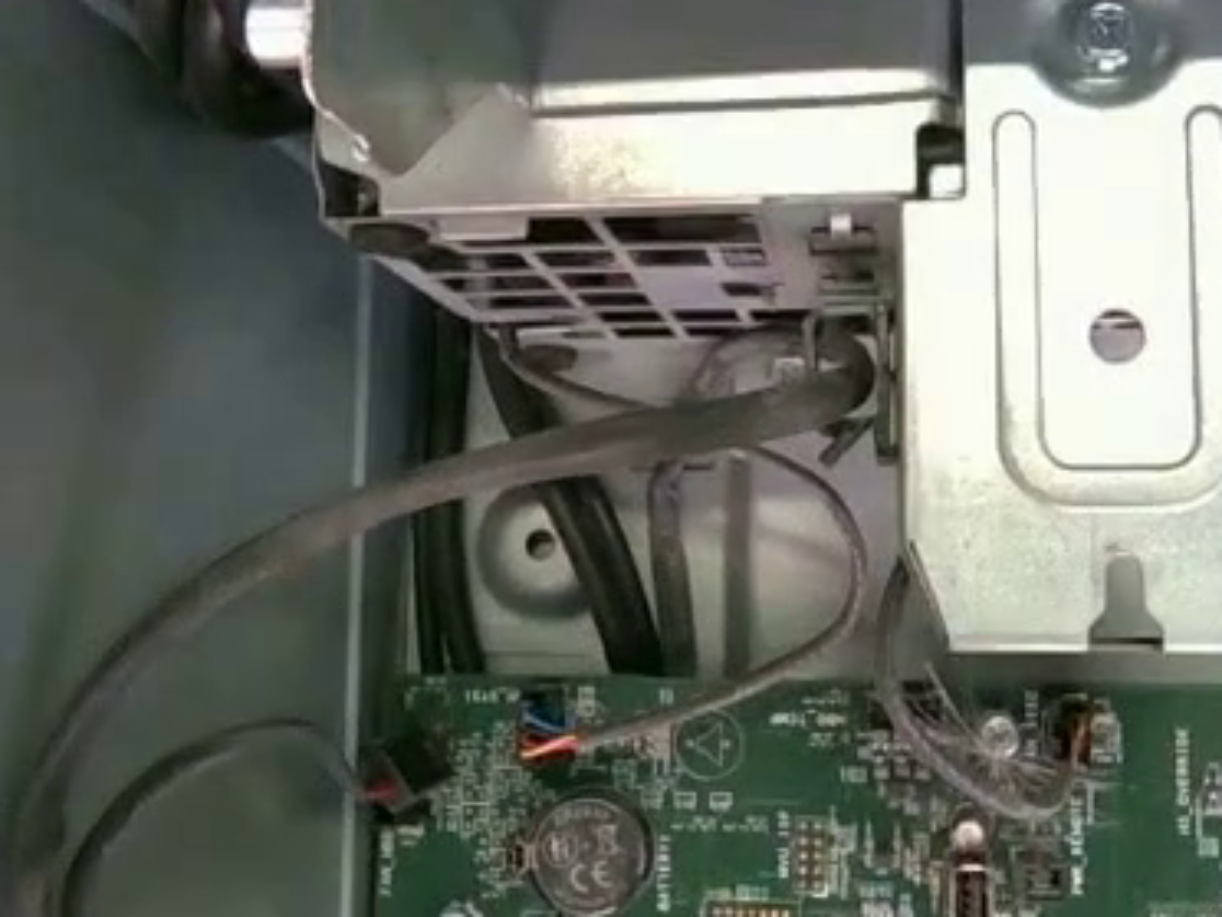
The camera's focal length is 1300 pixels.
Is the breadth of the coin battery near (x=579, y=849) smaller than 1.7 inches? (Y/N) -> Y
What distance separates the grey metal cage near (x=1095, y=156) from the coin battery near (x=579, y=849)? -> 14.2 centimetres
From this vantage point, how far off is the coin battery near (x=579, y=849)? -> 22.2 centimetres
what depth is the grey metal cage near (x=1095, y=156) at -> 14.9 centimetres
